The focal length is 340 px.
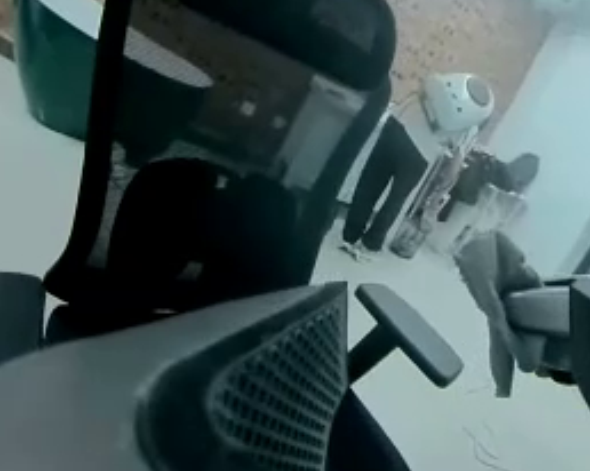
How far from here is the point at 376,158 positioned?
2067 millimetres

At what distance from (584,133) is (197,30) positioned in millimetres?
2751

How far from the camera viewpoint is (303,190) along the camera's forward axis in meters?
0.683

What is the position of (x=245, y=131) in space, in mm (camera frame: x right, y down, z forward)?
(-86, -163, 584)

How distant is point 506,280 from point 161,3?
1.730 ft

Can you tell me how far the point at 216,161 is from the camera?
590 millimetres

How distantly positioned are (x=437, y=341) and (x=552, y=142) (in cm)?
257.4

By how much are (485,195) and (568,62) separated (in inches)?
58.73

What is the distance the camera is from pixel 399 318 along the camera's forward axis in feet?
2.044

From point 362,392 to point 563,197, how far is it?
2054 millimetres

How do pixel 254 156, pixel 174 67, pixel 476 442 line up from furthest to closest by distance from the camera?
pixel 476 442
pixel 254 156
pixel 174 67

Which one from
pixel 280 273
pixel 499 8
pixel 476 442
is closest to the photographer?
pixel 280 273

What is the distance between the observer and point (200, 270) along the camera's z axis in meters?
0.711

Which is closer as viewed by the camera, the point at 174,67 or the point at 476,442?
the point at 174,67

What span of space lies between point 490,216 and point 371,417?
2296mm

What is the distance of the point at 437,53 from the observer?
235.7cm

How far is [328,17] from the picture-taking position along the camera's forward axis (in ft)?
1.603

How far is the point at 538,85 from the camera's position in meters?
2.346

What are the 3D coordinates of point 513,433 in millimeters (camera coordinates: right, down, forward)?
(820, 938, 1313)

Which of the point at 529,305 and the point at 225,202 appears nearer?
the point at 529,305

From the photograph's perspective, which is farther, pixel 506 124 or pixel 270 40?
pixel 506 124

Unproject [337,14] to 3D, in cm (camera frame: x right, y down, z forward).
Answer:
(4.2, -34.3, 48.7)

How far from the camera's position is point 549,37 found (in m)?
2.230
